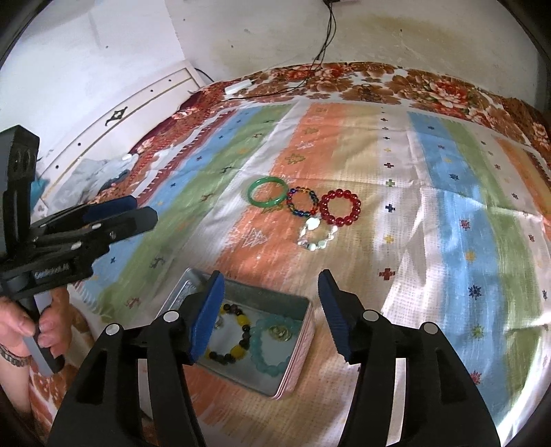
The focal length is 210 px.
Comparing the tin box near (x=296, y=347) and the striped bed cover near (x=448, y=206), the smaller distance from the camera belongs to the tin box.
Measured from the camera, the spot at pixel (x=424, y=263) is 9 in away.
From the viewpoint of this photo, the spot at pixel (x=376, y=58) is 26 in away.
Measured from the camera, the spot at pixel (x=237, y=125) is 25 in away.
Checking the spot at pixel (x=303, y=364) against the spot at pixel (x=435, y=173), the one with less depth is the spot at pixel (x=303, y=364).
